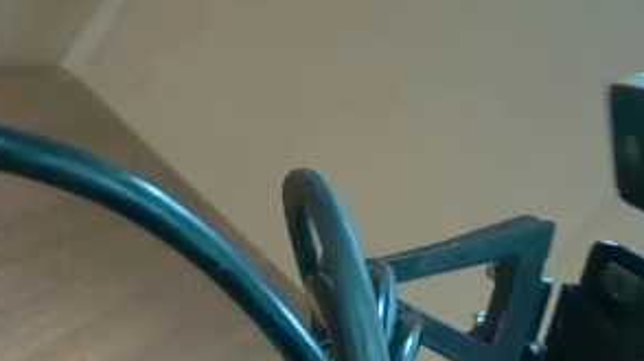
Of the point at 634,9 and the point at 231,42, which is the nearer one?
the point at 634,9

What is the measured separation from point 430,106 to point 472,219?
14.6 cm

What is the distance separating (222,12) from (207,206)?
25.3cm

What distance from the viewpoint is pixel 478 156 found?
83.0cm

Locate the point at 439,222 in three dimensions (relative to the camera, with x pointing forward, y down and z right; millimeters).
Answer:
(862, 51, 145)

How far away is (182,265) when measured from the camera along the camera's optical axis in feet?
2.71

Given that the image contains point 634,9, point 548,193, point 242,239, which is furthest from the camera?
point 242,239

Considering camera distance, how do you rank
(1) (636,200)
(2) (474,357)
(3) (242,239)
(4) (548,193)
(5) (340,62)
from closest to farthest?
(1) (636,200)
(2) (474,357)
(4) (548,193)
(5) (340,62)
(3) (242,239)

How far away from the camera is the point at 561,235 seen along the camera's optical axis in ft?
2.66

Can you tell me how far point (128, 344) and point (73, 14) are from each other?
0.47 m

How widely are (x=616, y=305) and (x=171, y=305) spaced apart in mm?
591

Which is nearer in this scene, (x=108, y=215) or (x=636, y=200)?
(x=636, y=200)

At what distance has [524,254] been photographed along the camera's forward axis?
25.9cm

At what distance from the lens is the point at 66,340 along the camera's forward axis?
2.110 ft

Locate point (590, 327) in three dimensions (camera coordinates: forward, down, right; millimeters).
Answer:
(247, 52, 96)

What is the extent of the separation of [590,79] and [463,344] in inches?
23.18

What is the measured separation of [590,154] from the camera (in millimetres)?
784

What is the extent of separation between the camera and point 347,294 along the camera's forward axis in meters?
0.09

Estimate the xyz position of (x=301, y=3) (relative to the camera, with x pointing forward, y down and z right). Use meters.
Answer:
(0.871, -0.216, -0.024)

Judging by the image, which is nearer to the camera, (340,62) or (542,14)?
(542,14)

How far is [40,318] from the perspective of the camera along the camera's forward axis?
64.4 cm

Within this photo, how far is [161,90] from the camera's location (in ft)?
3.16

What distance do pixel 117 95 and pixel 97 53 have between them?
6.2 cm
